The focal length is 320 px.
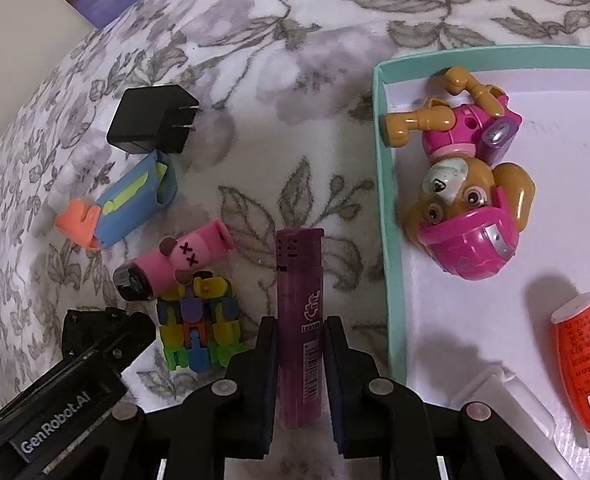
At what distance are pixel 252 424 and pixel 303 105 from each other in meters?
0.145

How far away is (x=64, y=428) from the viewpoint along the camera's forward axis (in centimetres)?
7.6

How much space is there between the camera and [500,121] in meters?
0.090

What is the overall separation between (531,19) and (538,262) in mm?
138

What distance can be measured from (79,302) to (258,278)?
0.545 feet

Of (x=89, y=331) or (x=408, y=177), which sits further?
(x=89, y=331)

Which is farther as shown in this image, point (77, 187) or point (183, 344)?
point (77, 187)

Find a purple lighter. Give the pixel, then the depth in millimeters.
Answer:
[299, 318], 109 millimeters

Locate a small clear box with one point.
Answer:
(502,399)

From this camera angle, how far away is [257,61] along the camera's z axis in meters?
0.170

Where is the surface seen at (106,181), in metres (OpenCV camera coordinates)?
(-0.147, -0.046, 0.218)

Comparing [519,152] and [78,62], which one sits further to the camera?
[78,62]

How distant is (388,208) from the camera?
0.348ft

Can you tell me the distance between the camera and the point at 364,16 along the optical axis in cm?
15.2

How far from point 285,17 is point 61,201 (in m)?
0.250

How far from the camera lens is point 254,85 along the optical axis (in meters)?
0.171

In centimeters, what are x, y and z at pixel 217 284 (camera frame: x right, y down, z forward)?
(-3.3, 1.9, 13.3)

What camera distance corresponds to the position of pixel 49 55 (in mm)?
368

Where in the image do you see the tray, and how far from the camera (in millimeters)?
(387, 218), 104 millimeters

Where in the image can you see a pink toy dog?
(465, 192)

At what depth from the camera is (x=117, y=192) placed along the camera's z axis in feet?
0.601
